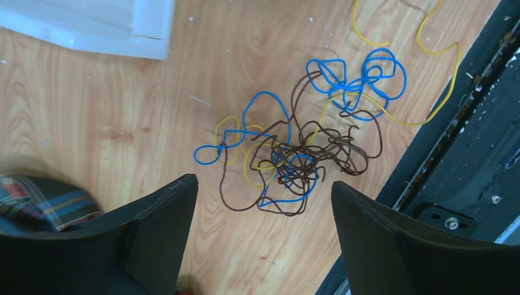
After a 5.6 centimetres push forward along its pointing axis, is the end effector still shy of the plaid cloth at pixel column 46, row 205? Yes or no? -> No
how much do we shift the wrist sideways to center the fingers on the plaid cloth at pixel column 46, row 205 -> Maybe 0.223 metres left.
